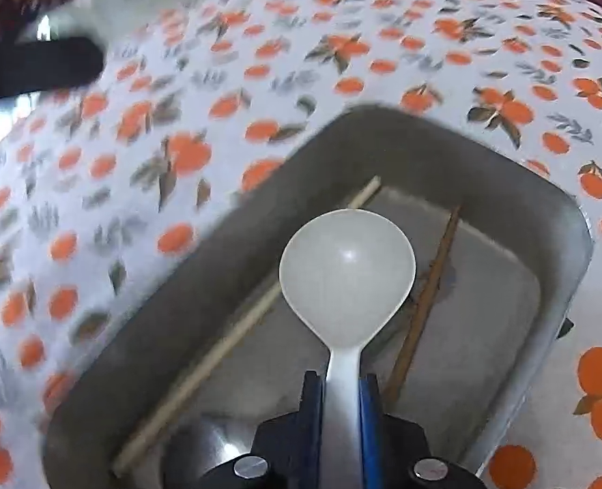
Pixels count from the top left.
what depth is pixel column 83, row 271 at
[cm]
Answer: 22.1
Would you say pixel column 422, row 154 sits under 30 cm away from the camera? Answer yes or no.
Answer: Yes.
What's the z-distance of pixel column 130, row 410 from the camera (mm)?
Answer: 151
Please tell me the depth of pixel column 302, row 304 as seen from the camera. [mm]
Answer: 157
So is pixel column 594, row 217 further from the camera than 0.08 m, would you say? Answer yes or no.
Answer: Yes.
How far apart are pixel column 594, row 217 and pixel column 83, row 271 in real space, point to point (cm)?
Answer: 29.9
